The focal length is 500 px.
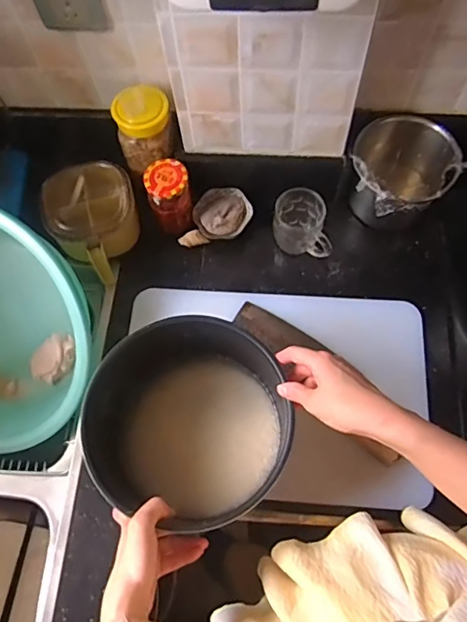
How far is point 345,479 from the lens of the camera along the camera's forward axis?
66.3 cm

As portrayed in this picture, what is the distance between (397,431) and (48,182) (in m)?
0.650

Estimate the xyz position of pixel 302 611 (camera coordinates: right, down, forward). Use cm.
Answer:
(6.3, 27.4, 45.5)

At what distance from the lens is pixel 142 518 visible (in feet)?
1.619

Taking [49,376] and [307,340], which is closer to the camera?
[307,340]

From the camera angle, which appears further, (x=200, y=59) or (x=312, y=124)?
(x=312, y=124)

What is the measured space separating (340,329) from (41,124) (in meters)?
0.695

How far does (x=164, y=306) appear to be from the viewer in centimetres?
77.5

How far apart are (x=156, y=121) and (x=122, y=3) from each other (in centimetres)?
14.9

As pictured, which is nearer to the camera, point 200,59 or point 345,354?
point 200,59

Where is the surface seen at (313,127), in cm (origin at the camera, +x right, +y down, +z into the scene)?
(11.4, -26.1, 70.7)

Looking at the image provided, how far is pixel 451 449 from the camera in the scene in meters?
0.446

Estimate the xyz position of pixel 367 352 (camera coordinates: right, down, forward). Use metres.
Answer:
(0.195, 0.060, 0.724)

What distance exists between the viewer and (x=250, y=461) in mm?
649

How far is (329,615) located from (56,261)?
50.6 centimetres

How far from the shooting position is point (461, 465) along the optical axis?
1.432 ft

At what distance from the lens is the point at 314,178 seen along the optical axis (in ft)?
2.820

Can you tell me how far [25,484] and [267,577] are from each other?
0.399m

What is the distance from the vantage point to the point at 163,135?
2.459 ft

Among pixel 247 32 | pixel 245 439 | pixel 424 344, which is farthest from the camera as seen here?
pixel 424 344

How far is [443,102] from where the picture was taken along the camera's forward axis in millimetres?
759

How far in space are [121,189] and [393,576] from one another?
0.623m

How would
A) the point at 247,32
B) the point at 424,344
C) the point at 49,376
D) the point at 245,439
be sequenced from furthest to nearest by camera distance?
the point at 49,376 → the point at 424,344 → the point at 245,439 → the point at 247,32
